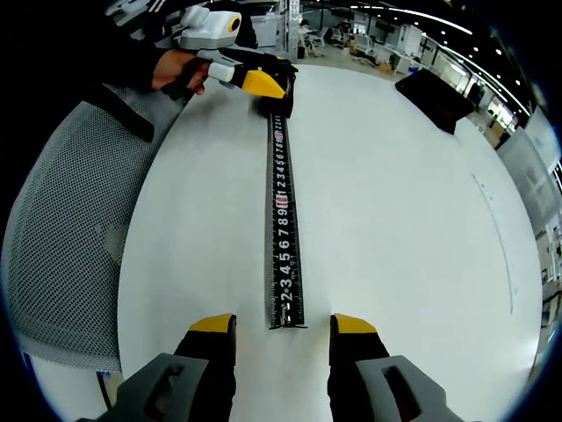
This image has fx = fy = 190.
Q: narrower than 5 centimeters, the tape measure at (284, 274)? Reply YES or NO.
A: YES.
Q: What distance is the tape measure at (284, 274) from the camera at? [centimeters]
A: 14 centimeters.
